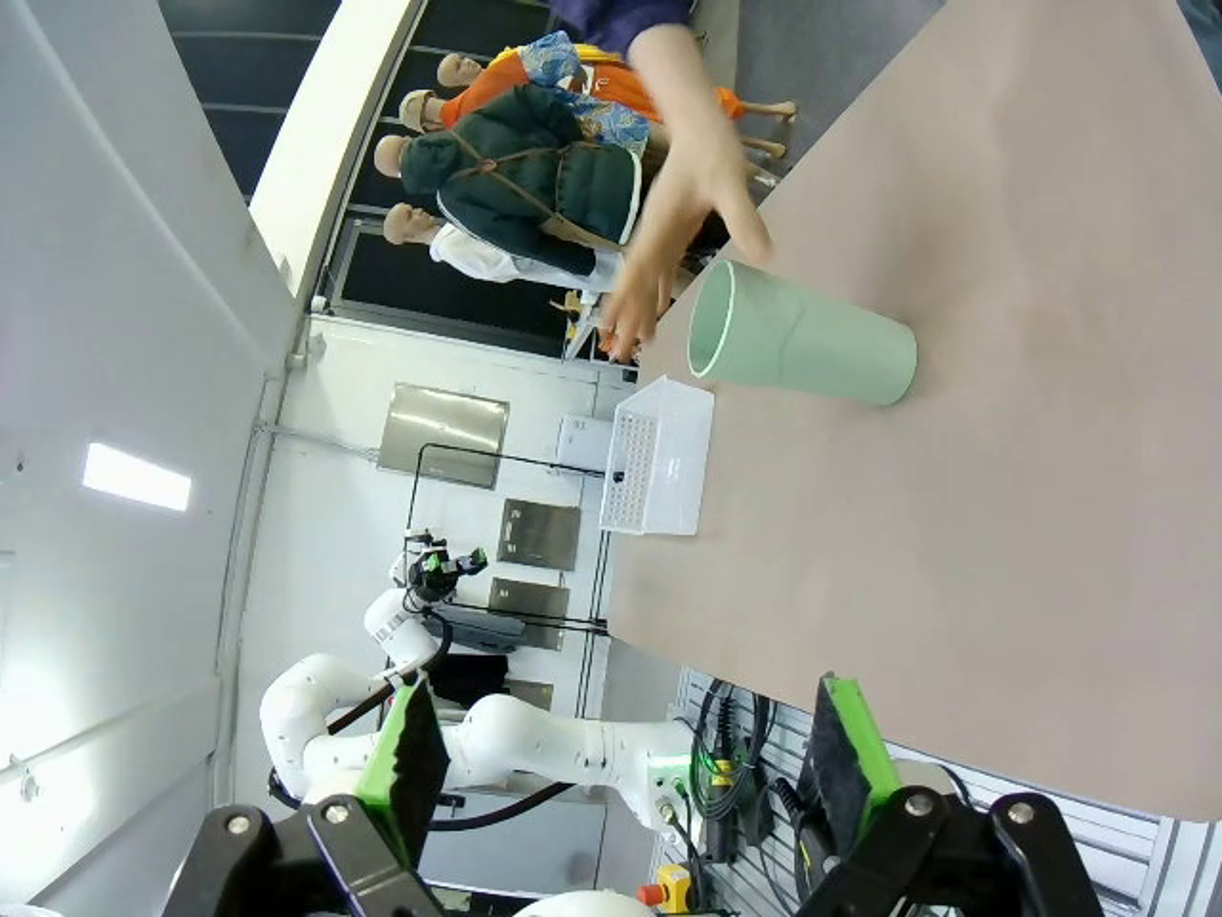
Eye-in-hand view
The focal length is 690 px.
Q1. In this picture, how far from the camera is the cup?
A1. 45.3 cm

Q2. 3 cm: is the cup wider than that?
A2. yes

